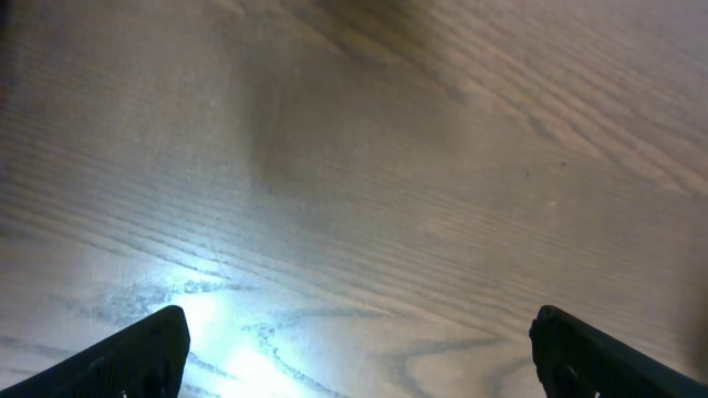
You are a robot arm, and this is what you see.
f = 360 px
**Question:** Estimate the distance between the camera and the spot at pixel (x=528, y=348). (Unit: cm) Round it.
**Answer:** 33

**Question:** camera distance: the spot at pixel (x=163, y=372) less than the spot at pixel (x=539, y=82)? Return a boolean.
**Answer:** True

**Question:** Please report the distance between the lens and the spot at pixel (x=422, y=274). (Unit: cm) Round it.
**Answer:** 29

**Question:** What distance separates the spot at pixel (x=167, y=342) from the camera, in cm? Round it.
**Answer:** 9

**Question:** Would you say the spot at pixel (x=418, y=306) lies more than 70 centimeters from where the camera is? Return a boolean.
**Answer:** False

**Question:** Please determine how far apart the spot at pixel (x=167, y=342) and the spot at pixel (x=418, y=306) are. (Unit: cm) Round it.
**Answer:** 23

**Question:** How far is the spot at pixel (x=268, y=299) to the spot at pixel (x=422, y=274), in cm? Round it.
**Answer:** 12

**Question:** So how far is the spot at pixel (x=163, y=372) from the spot at pixel (x=539, y=82), in cm? Round it.
**Answer:** 33

